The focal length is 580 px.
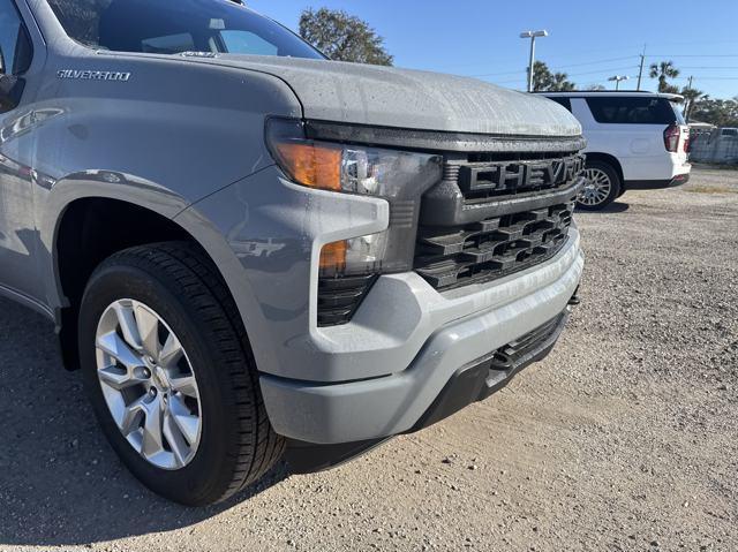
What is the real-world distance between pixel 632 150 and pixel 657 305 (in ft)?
18.4

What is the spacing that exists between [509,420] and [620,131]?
7.97 metres

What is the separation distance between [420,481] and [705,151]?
36635 mm

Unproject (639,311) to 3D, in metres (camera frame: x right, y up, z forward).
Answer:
(2.07, -0.27, 4.43)

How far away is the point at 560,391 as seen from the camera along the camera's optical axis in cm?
317

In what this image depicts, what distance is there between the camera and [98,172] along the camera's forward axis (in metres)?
2.02

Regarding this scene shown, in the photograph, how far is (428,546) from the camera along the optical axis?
201 cm

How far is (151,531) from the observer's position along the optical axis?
81.3 inches

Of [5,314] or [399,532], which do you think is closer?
[399,532]

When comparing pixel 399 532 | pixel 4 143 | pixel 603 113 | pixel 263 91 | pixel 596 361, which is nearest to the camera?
pixel 263 91

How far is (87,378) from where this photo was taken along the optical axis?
239 cm

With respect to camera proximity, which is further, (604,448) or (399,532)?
(604,448)

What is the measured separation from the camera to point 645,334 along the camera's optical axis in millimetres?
3979

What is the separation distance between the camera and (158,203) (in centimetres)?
186

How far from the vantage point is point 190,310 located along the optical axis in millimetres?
1812

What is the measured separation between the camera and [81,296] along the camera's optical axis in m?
2.49

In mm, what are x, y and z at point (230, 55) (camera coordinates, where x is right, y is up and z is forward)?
(-533, 845, 2227)

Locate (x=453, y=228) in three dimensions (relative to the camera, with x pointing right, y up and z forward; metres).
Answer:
(0.27, 0.15, 1.86)

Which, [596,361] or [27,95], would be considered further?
[596,361]

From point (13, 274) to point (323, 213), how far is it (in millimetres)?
1931

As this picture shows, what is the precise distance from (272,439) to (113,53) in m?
1.55

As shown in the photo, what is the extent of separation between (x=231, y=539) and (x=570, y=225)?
7.19 ft

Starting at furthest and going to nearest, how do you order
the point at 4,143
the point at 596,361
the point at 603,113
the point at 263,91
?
the point at 603,113 → the point at 596,361 → the point at 4,143 → the point at 263,91
